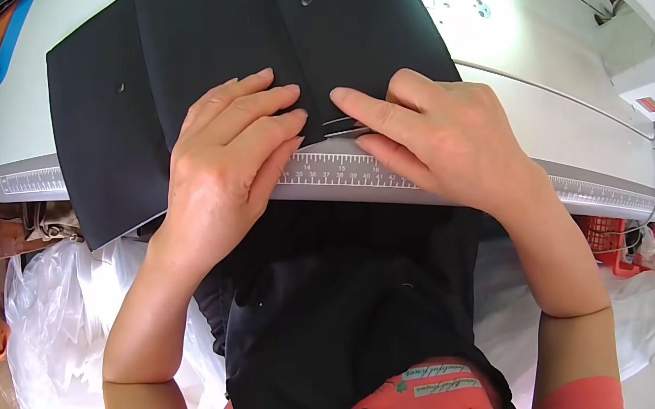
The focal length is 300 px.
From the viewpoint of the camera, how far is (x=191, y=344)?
1.443ft

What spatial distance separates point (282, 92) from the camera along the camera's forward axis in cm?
19.2

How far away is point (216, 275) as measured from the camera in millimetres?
434

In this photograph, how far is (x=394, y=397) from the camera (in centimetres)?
20.5

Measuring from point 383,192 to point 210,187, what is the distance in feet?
0.473

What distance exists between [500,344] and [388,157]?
16.70 inches

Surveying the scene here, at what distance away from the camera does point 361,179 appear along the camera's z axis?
0.746 feet

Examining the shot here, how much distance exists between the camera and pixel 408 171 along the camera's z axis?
194 millimetres

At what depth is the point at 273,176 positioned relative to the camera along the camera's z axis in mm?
197

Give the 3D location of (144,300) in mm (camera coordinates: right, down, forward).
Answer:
(-145, 73, 198)

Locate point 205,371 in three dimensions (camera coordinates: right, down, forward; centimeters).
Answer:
(-21.0, 28.0, 42.6)

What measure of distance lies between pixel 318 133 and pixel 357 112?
0.038 m

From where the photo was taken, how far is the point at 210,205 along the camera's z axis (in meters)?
0.162

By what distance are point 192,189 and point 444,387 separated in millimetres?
238

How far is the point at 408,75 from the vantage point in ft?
0.559

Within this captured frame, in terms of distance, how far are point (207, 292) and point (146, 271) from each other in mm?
268

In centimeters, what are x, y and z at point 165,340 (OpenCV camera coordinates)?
(-14.9, 12.1, 22.5)

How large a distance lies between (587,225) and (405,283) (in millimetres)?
534
